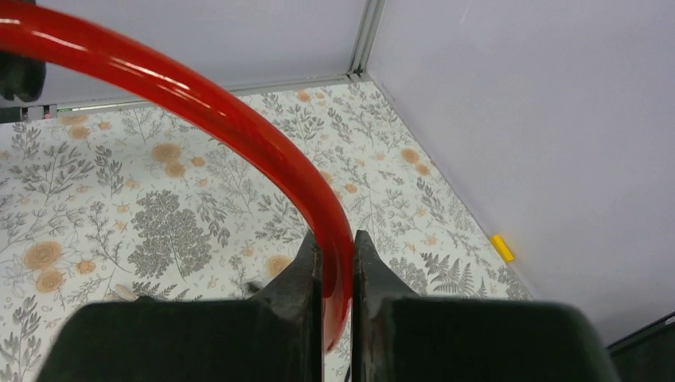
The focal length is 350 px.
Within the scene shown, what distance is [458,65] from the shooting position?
1.992 ft

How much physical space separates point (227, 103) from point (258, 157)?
15mm

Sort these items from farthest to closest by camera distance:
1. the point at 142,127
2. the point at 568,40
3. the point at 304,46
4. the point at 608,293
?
1. the point at 304,46
2. the point at 142,127
3. the point at 608,293
4. the point at 568,40

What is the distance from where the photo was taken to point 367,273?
0.310 feet

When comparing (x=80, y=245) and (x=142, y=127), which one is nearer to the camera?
(x=80, y=245)

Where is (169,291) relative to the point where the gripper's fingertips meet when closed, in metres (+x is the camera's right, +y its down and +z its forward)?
(-0.224, 0.109, 0.300)

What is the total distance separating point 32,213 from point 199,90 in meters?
0.55

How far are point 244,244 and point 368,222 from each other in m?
0.20

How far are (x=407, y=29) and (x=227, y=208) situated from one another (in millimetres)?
502

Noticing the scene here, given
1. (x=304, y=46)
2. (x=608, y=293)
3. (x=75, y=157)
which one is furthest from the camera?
(x=304, y=46)

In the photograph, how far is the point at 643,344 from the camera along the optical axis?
1.166 ft

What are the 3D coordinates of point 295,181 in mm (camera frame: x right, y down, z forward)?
(-12, -4, 94)

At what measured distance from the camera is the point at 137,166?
54.9 cm

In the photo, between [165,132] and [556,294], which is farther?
[165,132]

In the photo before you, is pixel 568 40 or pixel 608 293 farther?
pixel 608 293

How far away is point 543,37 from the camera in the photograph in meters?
0.47

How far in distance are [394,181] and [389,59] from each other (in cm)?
30.6

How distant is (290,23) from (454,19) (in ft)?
1.09

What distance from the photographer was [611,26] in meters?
0.40

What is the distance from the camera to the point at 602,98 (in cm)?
42.1

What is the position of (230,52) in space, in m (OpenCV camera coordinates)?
(-0.230, -0.298, 0.714)

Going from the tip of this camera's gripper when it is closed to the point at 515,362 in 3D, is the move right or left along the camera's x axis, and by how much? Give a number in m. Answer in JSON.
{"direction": "right", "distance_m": 0.017}

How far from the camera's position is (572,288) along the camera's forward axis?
0.52m

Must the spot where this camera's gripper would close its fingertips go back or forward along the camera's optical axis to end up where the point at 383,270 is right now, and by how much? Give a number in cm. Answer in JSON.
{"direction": "back", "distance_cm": 5.2}

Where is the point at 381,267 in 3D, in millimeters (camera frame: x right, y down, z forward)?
(12, 21, 101)

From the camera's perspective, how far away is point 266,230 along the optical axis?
533mm

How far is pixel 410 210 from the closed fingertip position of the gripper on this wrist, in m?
0.49
